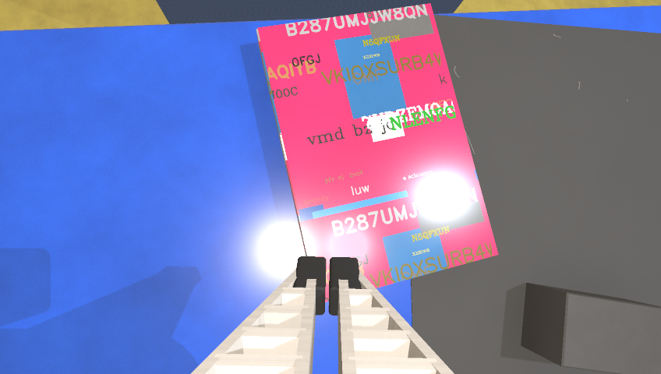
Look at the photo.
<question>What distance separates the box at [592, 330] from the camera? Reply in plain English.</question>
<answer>The camera is 199 millimetres from the box at [592, 330].</answer>
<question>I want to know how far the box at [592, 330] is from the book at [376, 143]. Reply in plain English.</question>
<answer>They're about 169 millimetres apart.</answer>
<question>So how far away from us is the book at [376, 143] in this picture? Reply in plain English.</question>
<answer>Its depth is about 209 millimetres.</answer>
